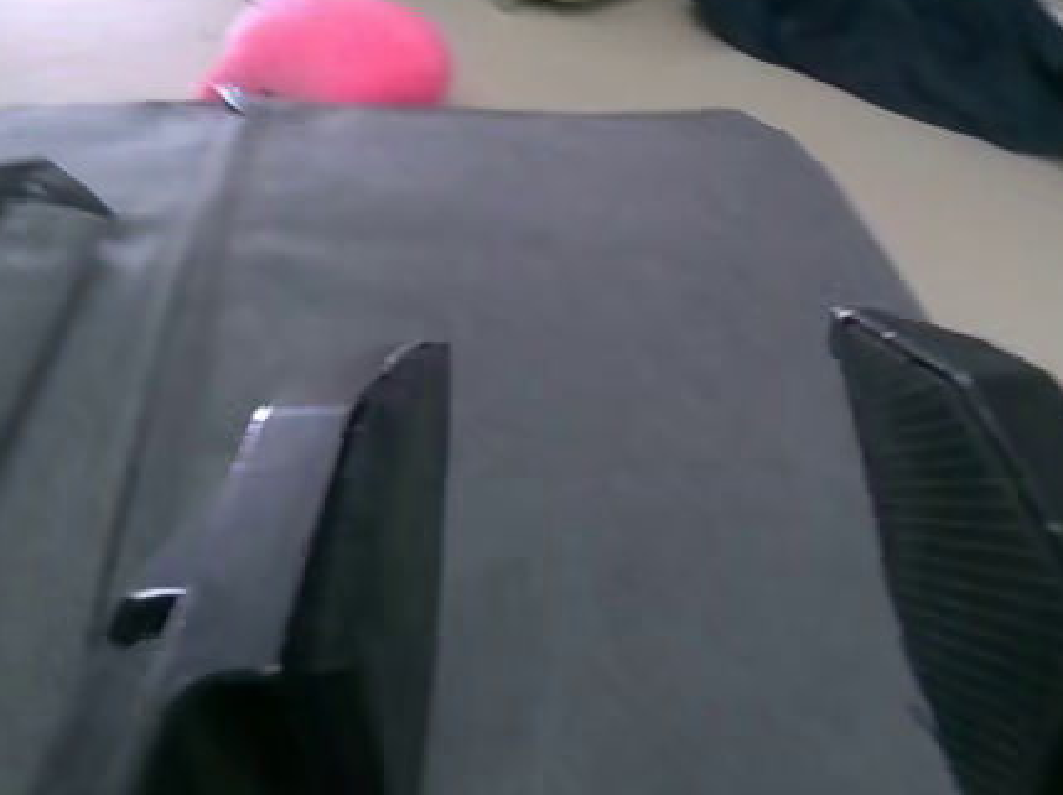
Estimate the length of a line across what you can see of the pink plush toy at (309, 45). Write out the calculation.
Physical size: about 8.7 cm
Edge pixels: (225, 43), (448, 50)
Size in the image = sqrt((448 - 225)^2 + (50 - 43)^2) = 223 px
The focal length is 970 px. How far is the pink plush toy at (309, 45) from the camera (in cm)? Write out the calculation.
Distance = focal length * physical size / size in the image = 970 * 8.7 / 223 = 37.8 cm
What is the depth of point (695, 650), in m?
0.172
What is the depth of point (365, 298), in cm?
25.0
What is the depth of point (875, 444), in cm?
9.0
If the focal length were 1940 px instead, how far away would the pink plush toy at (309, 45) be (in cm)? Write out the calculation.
Distance = focal length * physical size / size in the image = 1940 * 8.7 / 223 = 75.7 cm
